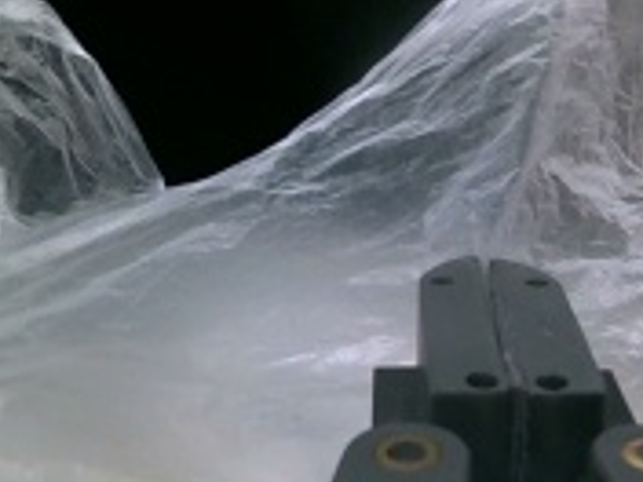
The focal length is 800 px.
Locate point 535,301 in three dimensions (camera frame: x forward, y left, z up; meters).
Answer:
(0.106, -0.029, -0.008)

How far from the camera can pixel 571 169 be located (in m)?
0.165

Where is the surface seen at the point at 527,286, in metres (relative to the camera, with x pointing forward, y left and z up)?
(0.115, -0.031, -0.007)

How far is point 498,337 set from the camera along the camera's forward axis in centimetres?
9.4

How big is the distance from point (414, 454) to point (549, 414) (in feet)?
0.055

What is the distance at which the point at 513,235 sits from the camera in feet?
0.536

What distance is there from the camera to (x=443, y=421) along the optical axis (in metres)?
0.082

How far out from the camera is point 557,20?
166 mm

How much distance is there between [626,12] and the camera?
169 mm

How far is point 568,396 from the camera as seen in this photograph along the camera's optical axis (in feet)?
0.259

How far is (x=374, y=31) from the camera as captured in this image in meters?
1.638

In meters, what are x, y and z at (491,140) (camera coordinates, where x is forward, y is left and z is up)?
(0.168, -0.037, 0.021)

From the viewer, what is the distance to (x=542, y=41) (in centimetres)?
16.6
